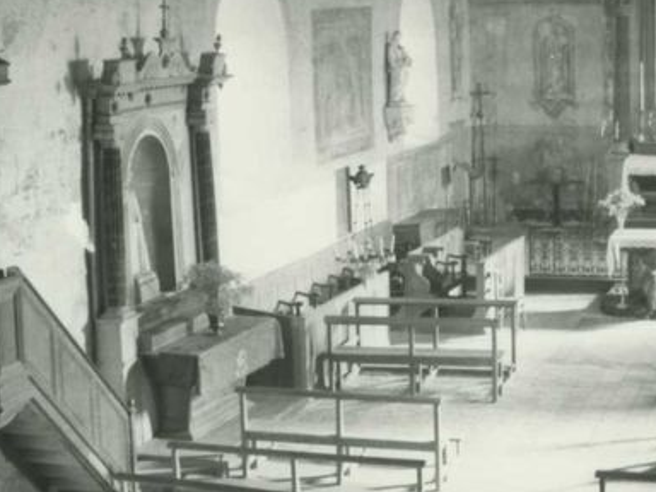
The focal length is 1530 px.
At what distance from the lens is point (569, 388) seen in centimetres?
1519

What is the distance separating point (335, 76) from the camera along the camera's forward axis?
18104mm

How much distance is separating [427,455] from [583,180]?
1174 cm

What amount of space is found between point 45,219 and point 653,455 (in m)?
5.30

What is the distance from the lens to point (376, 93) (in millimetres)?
19564

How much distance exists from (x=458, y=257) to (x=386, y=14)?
11.4 feet

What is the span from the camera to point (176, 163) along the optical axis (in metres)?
13.8

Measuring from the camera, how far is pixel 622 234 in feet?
65.3

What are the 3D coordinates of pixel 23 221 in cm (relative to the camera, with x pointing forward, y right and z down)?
(1154, -224, -18)

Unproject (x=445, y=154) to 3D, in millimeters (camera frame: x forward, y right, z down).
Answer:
(22747, 1742, -1360)

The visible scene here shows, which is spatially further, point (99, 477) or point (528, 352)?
point (528, 352)

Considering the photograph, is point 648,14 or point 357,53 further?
point 648,14

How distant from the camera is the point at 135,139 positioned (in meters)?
13.0

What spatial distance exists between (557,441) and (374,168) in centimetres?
703

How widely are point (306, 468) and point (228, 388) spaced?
1.38 m

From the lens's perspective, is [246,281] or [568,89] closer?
[246,281]

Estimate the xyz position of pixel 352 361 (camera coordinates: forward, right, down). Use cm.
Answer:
(1495, 24, 112)

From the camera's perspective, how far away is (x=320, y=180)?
58.2 feet

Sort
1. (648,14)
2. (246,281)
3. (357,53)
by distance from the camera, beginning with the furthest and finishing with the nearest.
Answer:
(648,14)
(357,53)
(246,281)

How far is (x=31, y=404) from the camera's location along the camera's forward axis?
10383 millimetres

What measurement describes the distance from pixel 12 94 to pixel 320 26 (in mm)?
6711

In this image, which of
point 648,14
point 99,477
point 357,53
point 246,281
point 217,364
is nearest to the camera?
point 99,477

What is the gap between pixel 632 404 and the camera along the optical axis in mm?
14470
